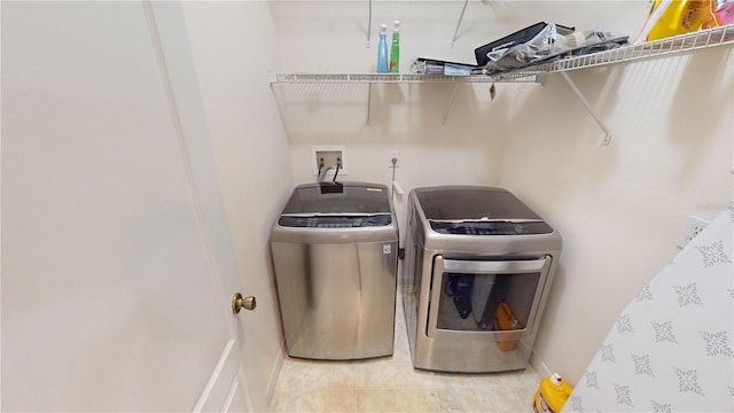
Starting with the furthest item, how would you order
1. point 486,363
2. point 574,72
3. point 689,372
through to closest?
point 486,363
point 574,72
point 689,372

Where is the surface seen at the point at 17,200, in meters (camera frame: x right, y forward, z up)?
(-0.36, 0.28, 0.01)

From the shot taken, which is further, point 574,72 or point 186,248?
point 574,72

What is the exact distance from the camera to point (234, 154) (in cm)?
103

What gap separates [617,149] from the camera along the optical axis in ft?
3.40

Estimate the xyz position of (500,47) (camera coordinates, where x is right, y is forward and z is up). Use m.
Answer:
(0.58, 1.18, 0.70)

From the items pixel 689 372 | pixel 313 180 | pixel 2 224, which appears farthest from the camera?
pixel 313 180

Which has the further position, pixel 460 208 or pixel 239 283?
pixel 460 208

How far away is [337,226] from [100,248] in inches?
37.3

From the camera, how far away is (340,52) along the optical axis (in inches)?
64.4

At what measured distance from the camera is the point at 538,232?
4.05ft

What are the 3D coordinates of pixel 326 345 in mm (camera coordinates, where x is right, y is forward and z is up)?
(-235, 1553, -803)

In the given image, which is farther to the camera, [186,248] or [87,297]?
[186,248]

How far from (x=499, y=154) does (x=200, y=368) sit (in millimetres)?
1997

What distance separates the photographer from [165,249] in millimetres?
487

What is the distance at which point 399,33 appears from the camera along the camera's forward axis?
1602 millimetres

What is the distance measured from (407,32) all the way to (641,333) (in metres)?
1.73

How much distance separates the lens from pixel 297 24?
158 centimetres

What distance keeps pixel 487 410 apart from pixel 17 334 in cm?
172

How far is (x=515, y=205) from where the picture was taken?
155cm

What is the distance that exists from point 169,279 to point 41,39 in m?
0.38

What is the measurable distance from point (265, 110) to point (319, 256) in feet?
2.58

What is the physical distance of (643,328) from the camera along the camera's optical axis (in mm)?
788
